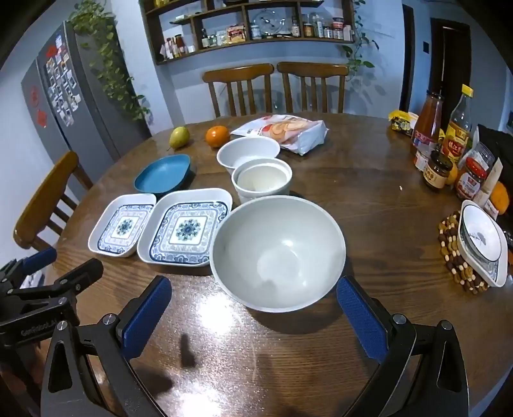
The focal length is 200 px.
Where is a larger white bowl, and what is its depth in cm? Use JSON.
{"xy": [278, 249], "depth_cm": 25.0}
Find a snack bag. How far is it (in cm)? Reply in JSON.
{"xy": [298, 135], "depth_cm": 35.5}
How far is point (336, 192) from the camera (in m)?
0.32
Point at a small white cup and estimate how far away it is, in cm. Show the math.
Location: (260, 177)
Edges: (233, 184), (291, 173)
Size in the image = √((291 − 233)² + (184 − 173)²) = 59 px
Actual size ≈ 8.5 cm
Depth = focal length × actual size ÷ size in the image = 200 × 8.5 ÷ 59 = 28.8 cm
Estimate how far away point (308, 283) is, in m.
0.21
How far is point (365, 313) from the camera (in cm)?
7.1
